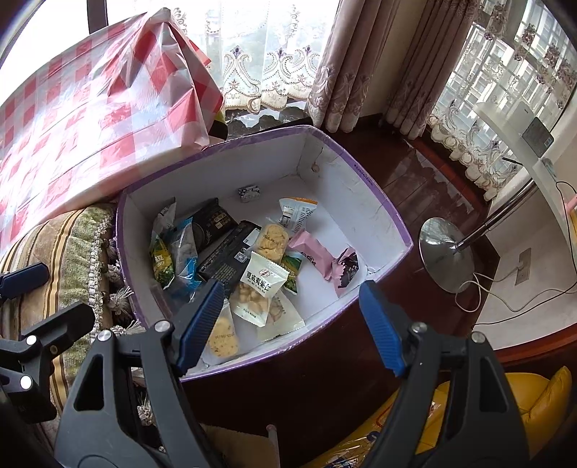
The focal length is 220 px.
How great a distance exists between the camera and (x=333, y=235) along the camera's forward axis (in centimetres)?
36.7

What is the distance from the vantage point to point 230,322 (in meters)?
0.235

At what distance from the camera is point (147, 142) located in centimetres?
22.8

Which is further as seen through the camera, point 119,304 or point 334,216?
point 334,216

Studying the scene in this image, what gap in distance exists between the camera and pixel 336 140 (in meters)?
1.275

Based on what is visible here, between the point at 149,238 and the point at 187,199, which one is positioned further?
the point at 187,199

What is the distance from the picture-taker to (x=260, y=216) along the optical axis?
36.4cm

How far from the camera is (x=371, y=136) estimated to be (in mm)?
1439

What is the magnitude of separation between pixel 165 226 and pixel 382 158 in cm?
140.7

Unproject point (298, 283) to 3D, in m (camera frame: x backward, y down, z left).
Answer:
(-0.317, 0.088, -0.010)

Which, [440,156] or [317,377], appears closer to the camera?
[317,377]

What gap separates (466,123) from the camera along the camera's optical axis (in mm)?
1005

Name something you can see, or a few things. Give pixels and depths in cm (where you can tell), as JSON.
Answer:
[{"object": "green pea packet", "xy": [161, 265], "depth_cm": 23.3}, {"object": "purple-rimmed white box", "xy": [379, 205], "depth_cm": 28.6}, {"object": "white macadamia packet", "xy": [261, 288], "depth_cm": 24.8}, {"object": "pink packet", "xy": [312, 254], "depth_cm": 32.4}, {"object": "black bar", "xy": [227, 259], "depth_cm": 28.2}, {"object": "yellow bag", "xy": [523, 407]}]

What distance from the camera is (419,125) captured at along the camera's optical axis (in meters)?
1.220

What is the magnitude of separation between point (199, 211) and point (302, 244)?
17.1 centimetres

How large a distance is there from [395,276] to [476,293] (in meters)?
0.575

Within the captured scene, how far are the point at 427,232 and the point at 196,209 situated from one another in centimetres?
109.7

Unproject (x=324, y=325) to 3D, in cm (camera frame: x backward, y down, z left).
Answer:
(-18.4, 9.2, -2.9)
